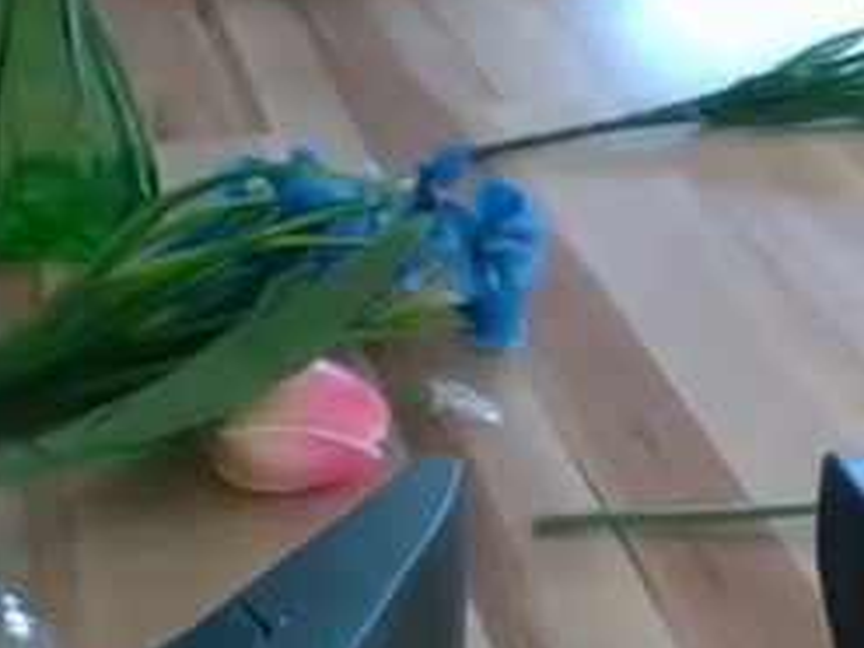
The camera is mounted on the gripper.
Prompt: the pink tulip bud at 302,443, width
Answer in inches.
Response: about 1.1 inches

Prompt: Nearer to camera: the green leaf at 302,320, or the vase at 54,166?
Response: the green leaf

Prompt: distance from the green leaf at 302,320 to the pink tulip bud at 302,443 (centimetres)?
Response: about 3.4 centimetres

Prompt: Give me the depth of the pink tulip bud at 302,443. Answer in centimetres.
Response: about 28.5 centimetres

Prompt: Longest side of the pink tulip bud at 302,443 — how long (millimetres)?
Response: about 44 millimetres

